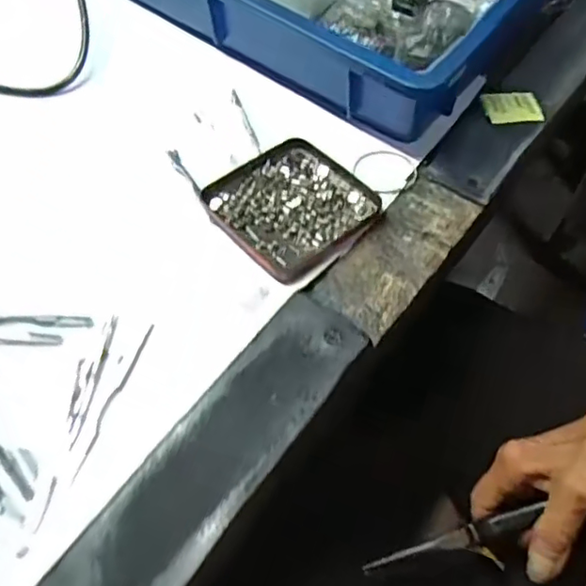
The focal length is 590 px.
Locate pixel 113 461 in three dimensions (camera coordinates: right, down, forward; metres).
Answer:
(-0.093, 0.087, 0.312)

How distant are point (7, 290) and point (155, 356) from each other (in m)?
0.113

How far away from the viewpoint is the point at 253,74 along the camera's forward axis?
1.694ft

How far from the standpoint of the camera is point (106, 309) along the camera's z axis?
1.217ft

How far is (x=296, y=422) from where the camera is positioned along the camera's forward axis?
0.321 meters

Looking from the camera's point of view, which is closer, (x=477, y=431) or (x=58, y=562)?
(x=58, y=562)

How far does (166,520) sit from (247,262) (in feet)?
0.536

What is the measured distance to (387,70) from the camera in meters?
0.392

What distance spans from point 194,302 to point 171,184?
10.3 centimetres

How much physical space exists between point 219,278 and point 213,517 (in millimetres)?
149

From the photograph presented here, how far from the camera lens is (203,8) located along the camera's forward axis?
50.0cm

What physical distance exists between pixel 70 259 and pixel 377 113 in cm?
26.0

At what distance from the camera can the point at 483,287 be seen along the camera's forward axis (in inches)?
45.49

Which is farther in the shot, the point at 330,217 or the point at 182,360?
the point at 330,217

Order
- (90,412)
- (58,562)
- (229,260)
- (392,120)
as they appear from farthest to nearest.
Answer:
(392,120) > (229,260) > (90,412) > (58,562)

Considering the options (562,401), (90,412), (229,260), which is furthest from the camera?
(562,401)

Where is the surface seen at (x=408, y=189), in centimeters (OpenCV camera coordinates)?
(8.5, -7.6, 43.1)

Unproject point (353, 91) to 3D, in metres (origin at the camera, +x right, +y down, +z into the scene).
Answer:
(0.048, -0.160, 0.460)

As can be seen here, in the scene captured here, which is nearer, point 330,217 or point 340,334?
point 340,334

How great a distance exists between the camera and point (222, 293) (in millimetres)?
378

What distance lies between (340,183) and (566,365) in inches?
10.98

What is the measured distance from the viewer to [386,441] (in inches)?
22.62

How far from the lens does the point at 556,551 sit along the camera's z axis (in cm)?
33.6
